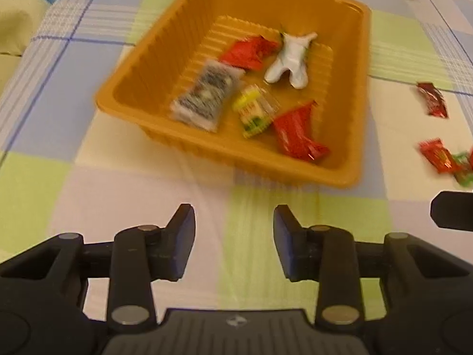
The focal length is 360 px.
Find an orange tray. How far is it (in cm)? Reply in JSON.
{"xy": [230, 4], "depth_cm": 44.9}
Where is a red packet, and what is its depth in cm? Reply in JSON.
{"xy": [246, 54], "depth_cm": 38.6}
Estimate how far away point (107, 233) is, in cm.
26.7
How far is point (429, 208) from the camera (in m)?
0.313
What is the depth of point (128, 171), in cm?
30.7
